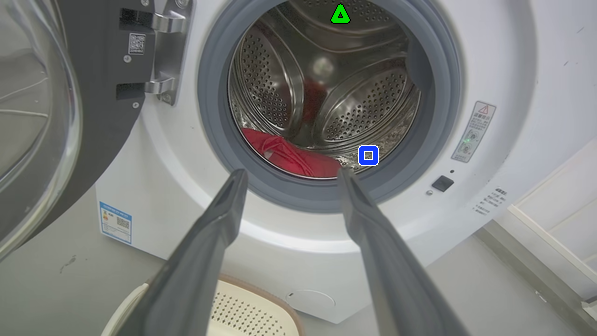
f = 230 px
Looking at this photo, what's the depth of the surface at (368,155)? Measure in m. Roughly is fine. ~0.68 m
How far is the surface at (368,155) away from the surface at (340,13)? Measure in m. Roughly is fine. ~0.38 m
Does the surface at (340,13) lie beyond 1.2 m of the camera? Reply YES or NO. NO
